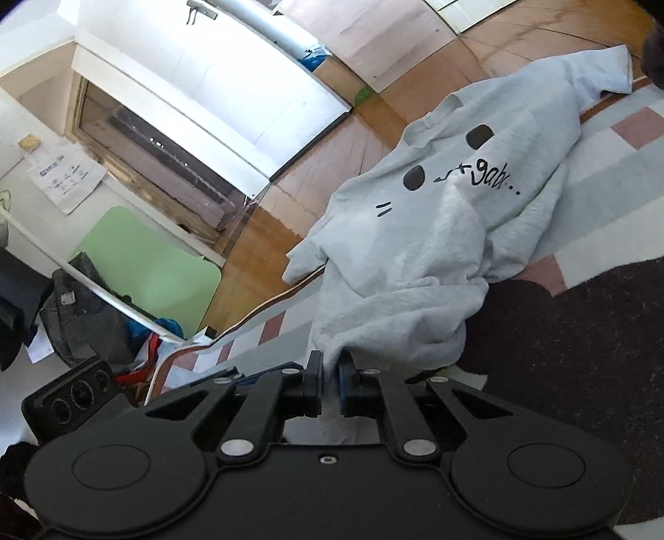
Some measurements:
the point at (245, 254) vs the point at (252, 284) depth delta = 33.4cm
estimated depth of the point at (141, 512) = 3.5cm
the point at (185, 429) distance from lens = 6.1cm
the point at (306, 223) depth estimate = 80.2cm
camera-to-point at (280, 162) distance = 172.3cm
range to the point at (369, 63) = 103.8cm
the point at (369, 63) → the point at (141, 512) length = 142.3cm
